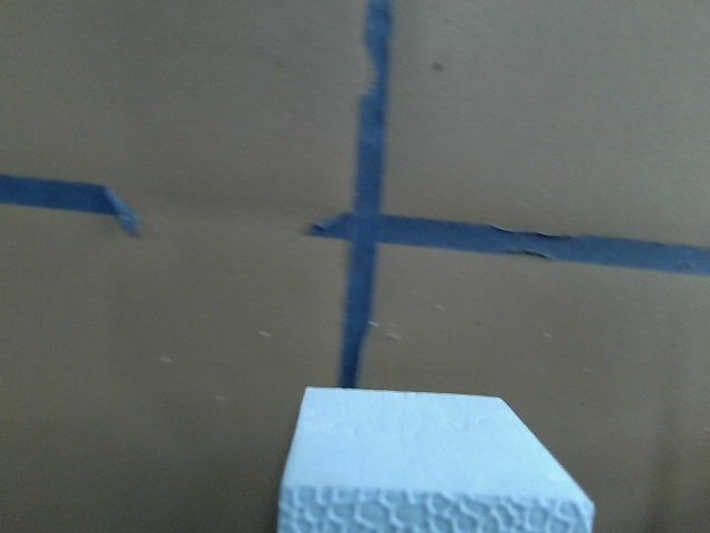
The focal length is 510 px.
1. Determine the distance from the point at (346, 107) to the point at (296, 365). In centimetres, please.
9.1
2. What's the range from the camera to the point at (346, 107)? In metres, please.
0.177
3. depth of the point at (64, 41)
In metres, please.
0.175
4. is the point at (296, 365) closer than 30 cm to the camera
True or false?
True
